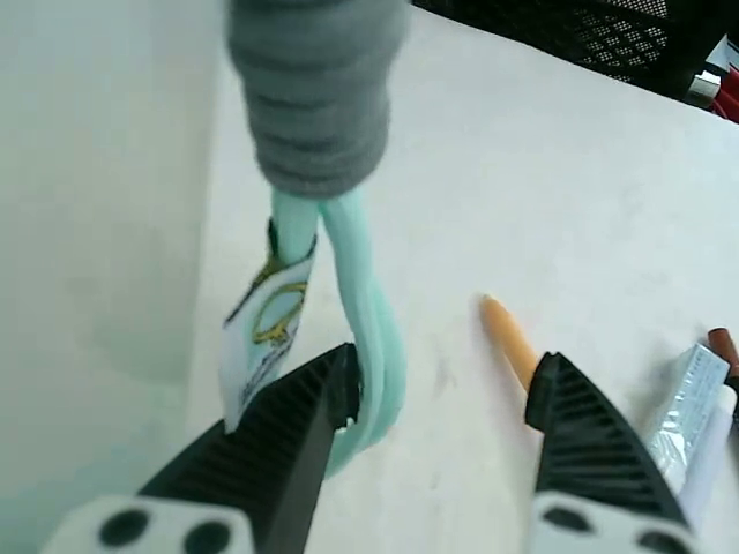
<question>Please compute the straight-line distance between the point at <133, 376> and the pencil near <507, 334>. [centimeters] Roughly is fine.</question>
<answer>15 centimeters</answer>
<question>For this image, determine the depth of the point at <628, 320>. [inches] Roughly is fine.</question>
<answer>10 inches</answer>
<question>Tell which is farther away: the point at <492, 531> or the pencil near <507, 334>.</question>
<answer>the pencil near <507, 334></answer>
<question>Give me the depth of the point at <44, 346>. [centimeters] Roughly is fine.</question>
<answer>19 centimeters</answer>
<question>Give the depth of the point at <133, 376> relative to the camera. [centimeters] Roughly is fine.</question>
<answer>19 centimeters</answer>
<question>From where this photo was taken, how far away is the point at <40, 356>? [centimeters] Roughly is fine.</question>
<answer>19 centimeters</answer>
